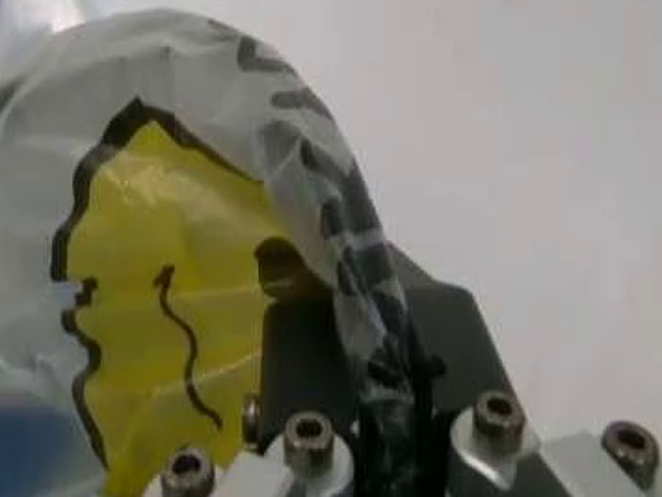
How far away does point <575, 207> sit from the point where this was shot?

35 cm

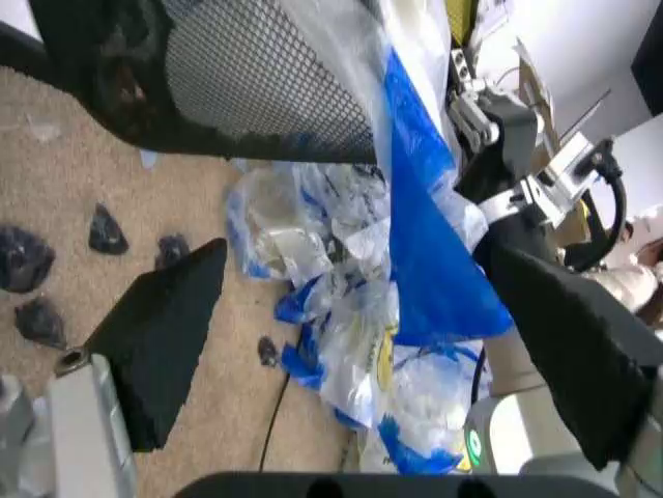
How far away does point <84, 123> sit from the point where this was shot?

50 cm

